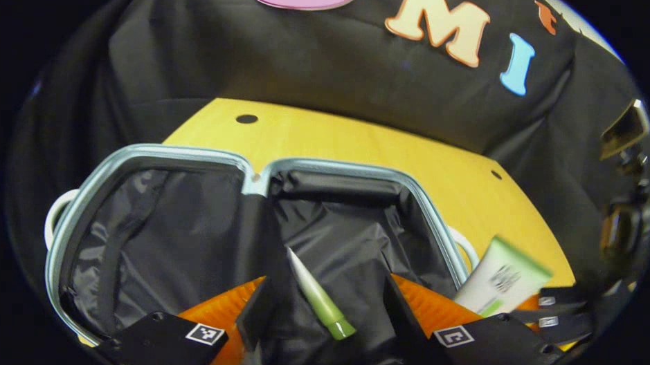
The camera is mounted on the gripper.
Question: Taking depth into account, what's the distance between the spot at column 317, row 134 and the green cap at column 316, row 294? Answer in a sentence.
Answer: It comes to 39.6 cm.

Question: How far is it from the spot at column 237, row 294 over to the spot at column 304, row 68? Tell me briefly.
Answer: Roughly 55.6 cm in a straight line.

Question: closer to camera: the green cap at column 316, row 294 or the spot at column 271, row 44? Tell me briefly.
Answer: the green cap at column 316, row 294

Question: Estimate, in the real 3D scene, the distance from the spot at column 495, row 321 to the spot at column 262, row 311. Tell me briefly.
Answer: Around 12.5 cm.

Question: How far is the spot at column 271, row 44 located from the spot at column 435, row 173? Tell me briefly.
Answer: Approximately 54.3 cm.

Question: How far does the spot at column 495, row 321 lie from the point of view of this shot? Tell me briefly.
Answer: Approximately 5.4 cm.

Question: Please compare the spot at column 262, row 311 and the spot at column 317, row 134 and say which is nearer to the camera. Tell me briefly.
Answer: the spot at column 262, row 311

Question: Is the spot at column 435, row 173 or is the spot at column 237, row 294 the farther one from the camera? Tell me briefly.
Answer: The spot at column 435, row 173, by depth.

